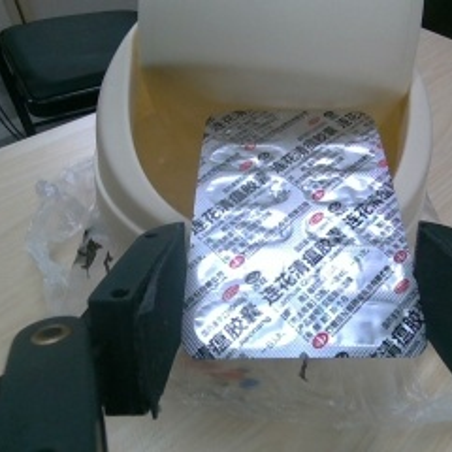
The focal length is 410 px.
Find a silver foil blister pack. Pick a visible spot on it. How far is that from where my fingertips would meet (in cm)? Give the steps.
Where the fingertips would meet: at (296, 253), depth ≈ 11.4 cm
Silver foil blister pack: at (302, 290), depth ≈ 9.3 cm
Forward = object depth − fingertip depth = 9.3 − 11.4 = -2.1 cm
Right of the fingertips ≈ 0.0 cm
Down from the fingertips ≈ 0.7 cm
Total distance = √(forward² + right² + down²) = √((-2.1)² + 0.0² + 0.7²) = 2.2 cm
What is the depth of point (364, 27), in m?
0.121
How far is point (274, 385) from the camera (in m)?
0.185
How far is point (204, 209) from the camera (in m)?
0.104
